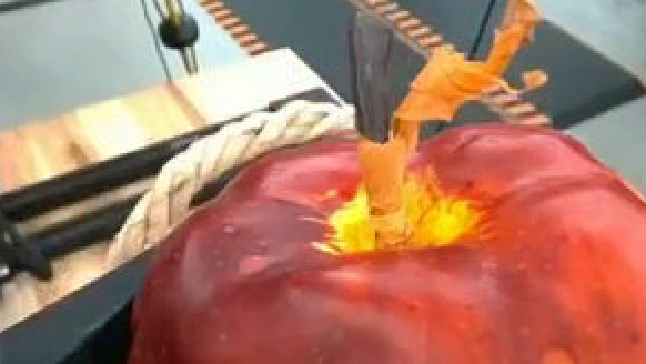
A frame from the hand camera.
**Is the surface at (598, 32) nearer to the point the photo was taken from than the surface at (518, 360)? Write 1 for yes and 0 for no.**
0

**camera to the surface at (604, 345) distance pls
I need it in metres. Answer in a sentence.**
The camera sees the surface at (604, 345) at a depth of 0.063 metres.

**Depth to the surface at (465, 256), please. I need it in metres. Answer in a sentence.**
The distance between the lens and the surface at (465, 256) is 0.071 metres.

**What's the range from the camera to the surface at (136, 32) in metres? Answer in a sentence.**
Looking through the camera, the surface at (136, 32) is about 2.498 metres away.

